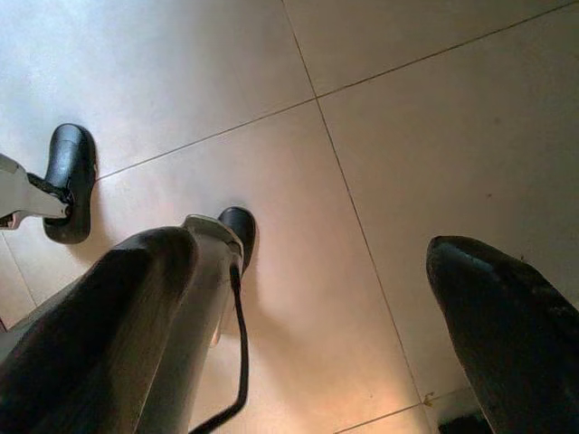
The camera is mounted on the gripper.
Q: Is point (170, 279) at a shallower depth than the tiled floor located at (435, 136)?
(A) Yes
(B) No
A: (A)
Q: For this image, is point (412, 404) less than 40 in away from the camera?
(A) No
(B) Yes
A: (B)
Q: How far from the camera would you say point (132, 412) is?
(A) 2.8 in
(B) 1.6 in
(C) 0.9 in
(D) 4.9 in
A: (A)
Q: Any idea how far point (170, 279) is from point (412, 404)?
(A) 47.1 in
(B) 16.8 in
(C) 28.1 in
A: (C)
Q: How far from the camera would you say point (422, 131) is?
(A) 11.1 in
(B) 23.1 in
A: (B)
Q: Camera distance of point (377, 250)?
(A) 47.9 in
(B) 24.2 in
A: (B)
